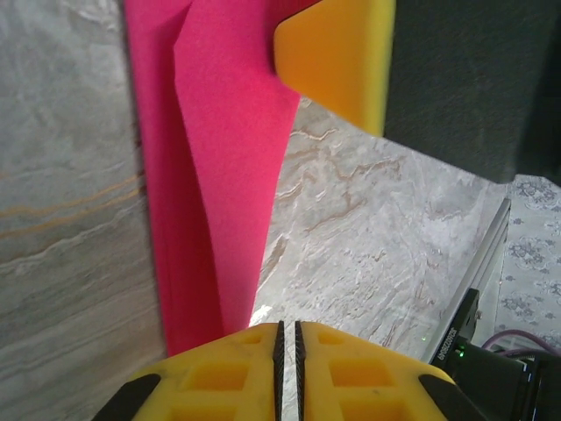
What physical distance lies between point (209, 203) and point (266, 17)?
55 mm

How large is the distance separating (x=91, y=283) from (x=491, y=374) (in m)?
0.358

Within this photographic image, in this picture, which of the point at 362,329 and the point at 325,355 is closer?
the point at 325,355

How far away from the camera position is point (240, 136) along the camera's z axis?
0.097m

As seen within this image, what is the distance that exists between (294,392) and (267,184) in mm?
93

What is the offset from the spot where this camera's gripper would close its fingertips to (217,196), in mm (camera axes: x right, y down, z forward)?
(-20, -39, 2)

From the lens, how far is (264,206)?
0.110m

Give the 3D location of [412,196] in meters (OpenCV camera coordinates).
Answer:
(0.078, -0.009, 0.211)

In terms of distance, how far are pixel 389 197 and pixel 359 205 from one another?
0.033 metres

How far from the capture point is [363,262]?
17.5 cm

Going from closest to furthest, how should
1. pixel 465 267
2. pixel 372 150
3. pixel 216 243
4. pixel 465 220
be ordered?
pixel 216 243
pixel 372 150
pixel 465 220
pixel 465 267

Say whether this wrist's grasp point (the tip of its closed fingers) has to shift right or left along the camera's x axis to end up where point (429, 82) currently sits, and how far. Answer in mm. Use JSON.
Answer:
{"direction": "right", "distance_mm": 30}

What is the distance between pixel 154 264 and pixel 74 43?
0.050 m

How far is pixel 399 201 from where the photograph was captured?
0.196 metres

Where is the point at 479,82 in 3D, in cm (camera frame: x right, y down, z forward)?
(4.0, -2.6, 7.0)

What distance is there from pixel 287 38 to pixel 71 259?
0.075 meters

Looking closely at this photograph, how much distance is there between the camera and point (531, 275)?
1.907 feet

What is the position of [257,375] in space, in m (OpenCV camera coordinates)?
(-0.005, 0.030, 0.062)

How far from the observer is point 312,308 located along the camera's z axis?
0.474 feet

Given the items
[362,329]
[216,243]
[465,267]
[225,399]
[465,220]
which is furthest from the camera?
[465,267]

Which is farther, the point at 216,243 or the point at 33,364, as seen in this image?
the point at 216,243

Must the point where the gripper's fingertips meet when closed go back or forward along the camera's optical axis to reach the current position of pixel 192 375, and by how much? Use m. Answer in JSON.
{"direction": "back", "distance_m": 0.029}

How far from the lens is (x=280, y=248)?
121 millimetres

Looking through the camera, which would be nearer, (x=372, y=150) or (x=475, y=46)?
(x=475, y=46)

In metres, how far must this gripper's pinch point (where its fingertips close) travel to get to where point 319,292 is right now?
0.056

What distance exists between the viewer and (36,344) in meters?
0.068

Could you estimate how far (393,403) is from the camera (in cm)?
5.6
